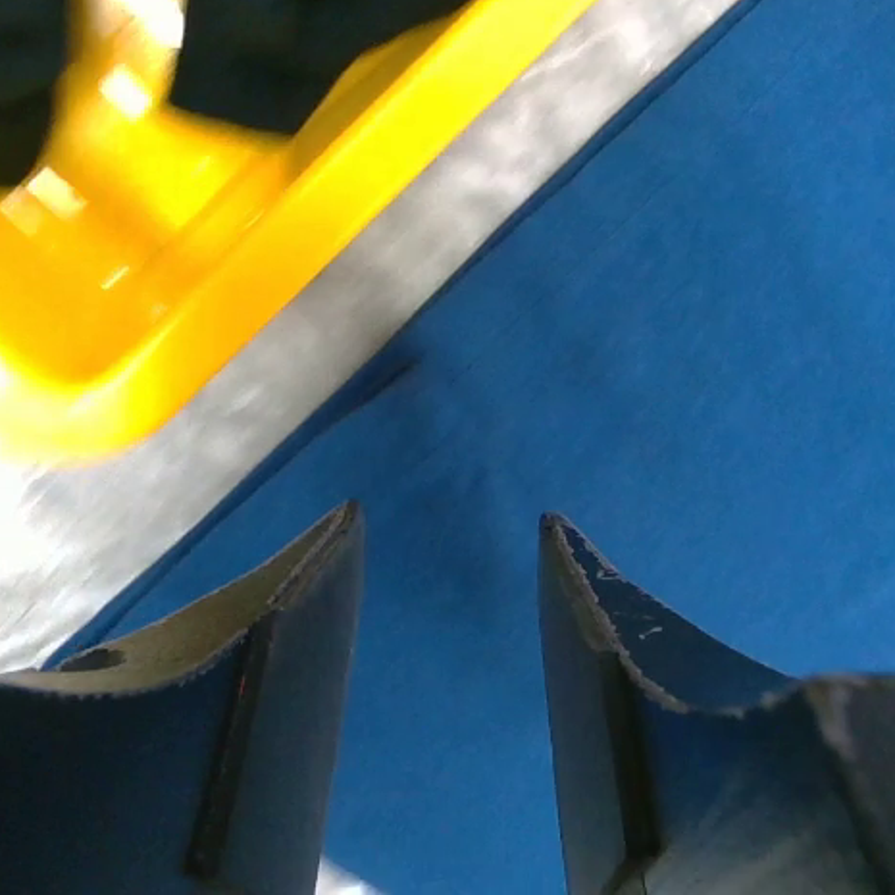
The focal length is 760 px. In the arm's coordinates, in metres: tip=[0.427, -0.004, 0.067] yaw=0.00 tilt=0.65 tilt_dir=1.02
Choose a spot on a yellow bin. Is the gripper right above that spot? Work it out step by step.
Yellow bin: at (56, 312)
Where the gripper would land: (385, 443)
Offset right in the image ≈ -0.064 m
Offset up in the image ≈ 0.045 m
Image right, in the arm's axes = (cos(yaw), sin(yaw)) = (cos(0.00), sin(0.00)) = (1.000, 0.000)
Image up, in the arm's axes = (-sin(yaw), cos(yaw)) = (0.000, 1.000)
Move = offset right × image right + offset up × image up = -0.064 × (1.000, 0.000) + 0.045 × (0.000, 1.000) = (-0.064, 0.045) m
Target = tip + move = (0.427, -0.004) + (-0.064, 0.045) = (0.363, 0.041) m
Distance to move = √((-0.064)² + 0.045²) = 0.078 m
Lined up (within 0.02 m)? 0.078 ≥ 0.02, so no
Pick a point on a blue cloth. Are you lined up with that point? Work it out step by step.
Blue cloth: at (780, 341)
Where the gripper would land: (385, 443)
Offset right in the image ≈ 0.120 m
Offset up in the image ≈ 0.020 m
Image right, in the arm's axes = (cos(yaw), sin(yaw)) = (cos(0.00), sin(0.00)) = (1.000, 0.000)
Image up, in the arm's axes = (-sin(yaw), cos(yaw)) = (0.000, 1.000)
Move = offset right × image right + offset up × image up = 0.120 × (1.000, 0.000) + 0.020 × (0.000, 1.000) = (0.120, 0.020) m
Target = tip + move = (0.427, -0.004) + (0.120, 0.020) = (0.547, 0.016) m
Distance to move = √(0.120² + 0.020²) = 0.122 m
Lined up (within 0.02 m)? 0.122 ≥ 0.02, so no
